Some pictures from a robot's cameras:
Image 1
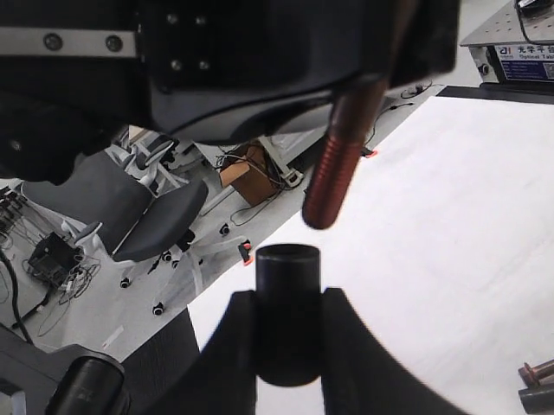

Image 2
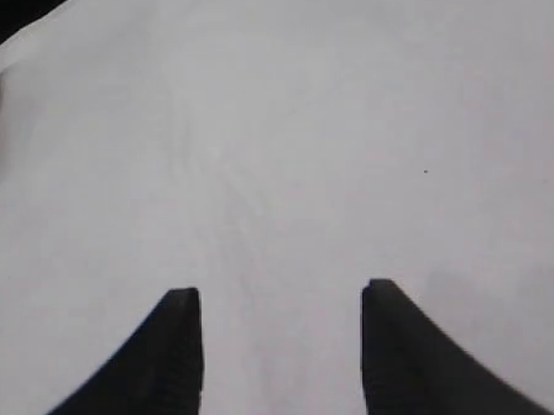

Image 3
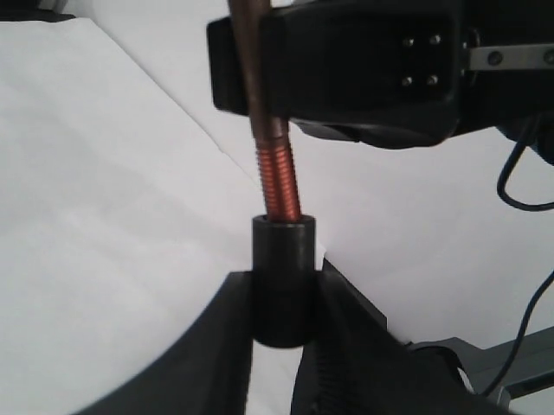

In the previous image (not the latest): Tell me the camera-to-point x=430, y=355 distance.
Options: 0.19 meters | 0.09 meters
0.09 meters
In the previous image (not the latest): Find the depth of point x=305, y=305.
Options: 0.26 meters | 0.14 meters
0.26 meters
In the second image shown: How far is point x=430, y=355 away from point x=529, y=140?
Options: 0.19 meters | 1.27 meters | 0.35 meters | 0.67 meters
0.19 meters
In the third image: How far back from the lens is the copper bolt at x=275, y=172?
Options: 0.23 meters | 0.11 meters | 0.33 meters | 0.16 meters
0.11 meters
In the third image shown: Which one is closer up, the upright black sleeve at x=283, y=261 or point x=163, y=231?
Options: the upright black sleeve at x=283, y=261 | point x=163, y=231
the upright black sleeve at x=283, y=261
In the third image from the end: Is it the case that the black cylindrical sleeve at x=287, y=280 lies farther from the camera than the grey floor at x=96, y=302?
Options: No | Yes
No
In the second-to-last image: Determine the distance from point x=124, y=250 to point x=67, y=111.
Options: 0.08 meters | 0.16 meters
0.16 meters
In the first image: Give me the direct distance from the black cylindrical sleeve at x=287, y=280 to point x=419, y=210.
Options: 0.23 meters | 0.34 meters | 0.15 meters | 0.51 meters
0.51 meters
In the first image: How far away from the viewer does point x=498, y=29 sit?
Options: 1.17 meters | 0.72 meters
0.72 meters
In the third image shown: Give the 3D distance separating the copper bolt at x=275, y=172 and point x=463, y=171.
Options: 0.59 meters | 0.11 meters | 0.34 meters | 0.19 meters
0.59 meters
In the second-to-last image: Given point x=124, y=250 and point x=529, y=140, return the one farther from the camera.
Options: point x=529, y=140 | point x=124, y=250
point x=124, y=250
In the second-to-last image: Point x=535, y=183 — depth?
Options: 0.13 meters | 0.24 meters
0.24 meters
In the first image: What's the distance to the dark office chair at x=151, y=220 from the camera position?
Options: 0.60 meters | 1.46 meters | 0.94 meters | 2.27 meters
2.27 meters
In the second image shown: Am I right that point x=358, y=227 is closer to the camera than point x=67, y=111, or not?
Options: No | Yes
Yes
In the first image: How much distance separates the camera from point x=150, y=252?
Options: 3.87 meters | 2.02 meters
2.02 meters
